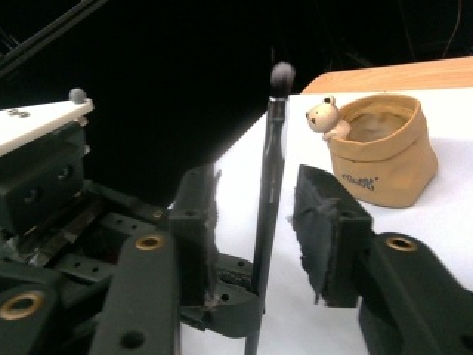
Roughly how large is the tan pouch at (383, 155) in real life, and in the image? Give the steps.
Actual size: about 9.9 cm
Edges: (375, 95), (390, 206)
Size in the image = sqrt((390 - 375)^2 + (206 - 95)^2) = 112 px
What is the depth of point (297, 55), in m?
1.302
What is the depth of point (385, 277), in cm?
6.3
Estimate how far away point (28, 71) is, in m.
0.825
